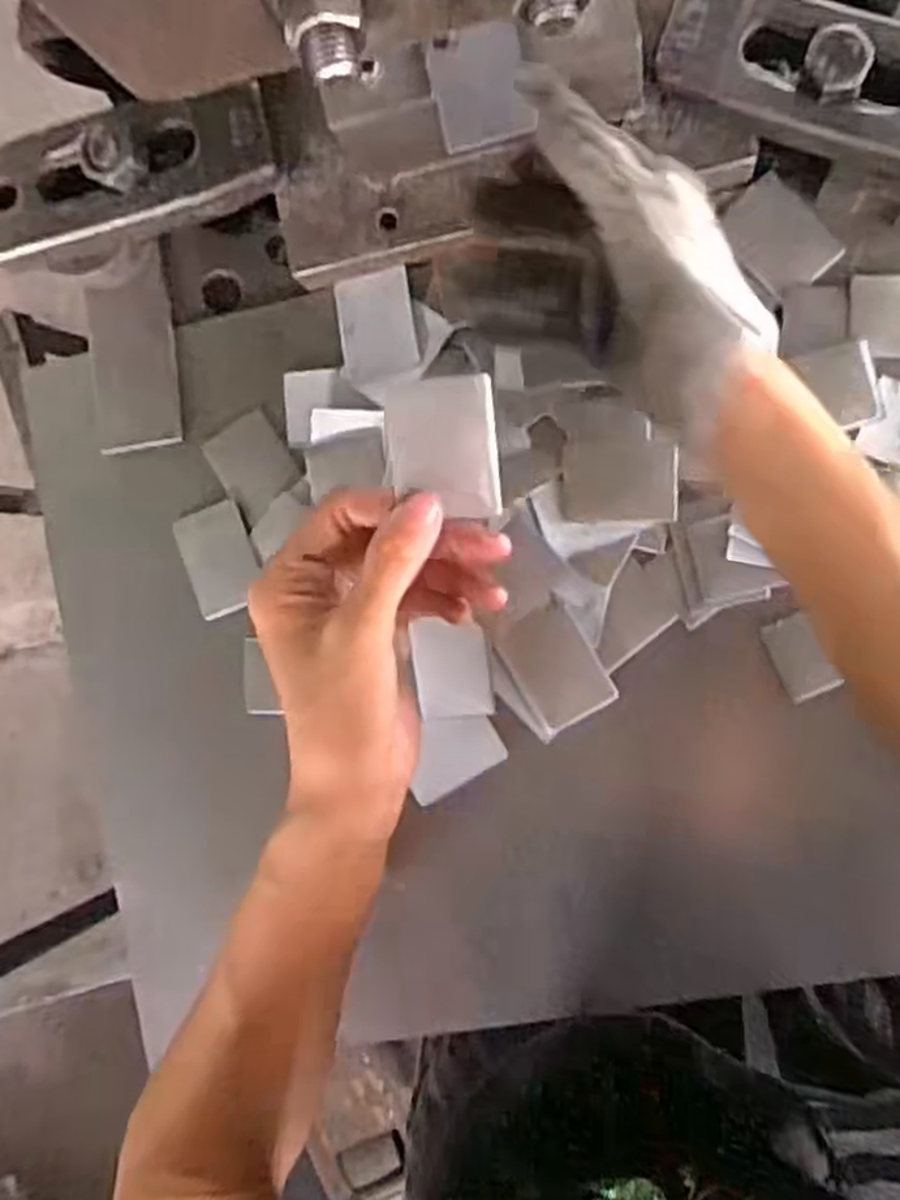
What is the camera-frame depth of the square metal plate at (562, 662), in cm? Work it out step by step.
Opposite edges: (522, 615), (582, 720)
Actual size parallel to the image plane ~ 5.4 cm
Size in pixels = sqrt((582 - 522)**2 + (720 - 615)**2) = 121 px
Focal length ~ 940 px
Distance from the camera = focal length * actual size / size in pixels = 940 * 5.4 / 121 = 42.0 cm
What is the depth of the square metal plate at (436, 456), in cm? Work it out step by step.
Opposite edges: (451, 375), (450, 518)
Actual size parallel to the image plane ~ 4.8 cm
Size in pixels = sqrt((451 - 450)**2 + (518 - 375)**2) = 143 px
Distance from the camera = focal length * actual size / size in pixels = 940 * 4.8 / 143 = 31.6 cm
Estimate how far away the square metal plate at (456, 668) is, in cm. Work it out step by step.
Opposite edges: (441, 618), (441, 719)
Actual size parallel to the image plane ~ 4.5 cm
Size in pixels = 719 - 618 = 101 px
Distance from the camera = focal length * actual size / size in pixels = 940 * 4.5 / 101 = 41.9 cm
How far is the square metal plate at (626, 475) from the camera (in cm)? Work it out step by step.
Opposite edges: (560, 480), (678, 480)
Actual size parallel to the image plane ~ 5.1 cm
Size in pixels = 678 - 560 = 118 px
Distance from the camera = focal length * actual size / size in pixels = 940 * 5.1 / 118 = 40.6 cm
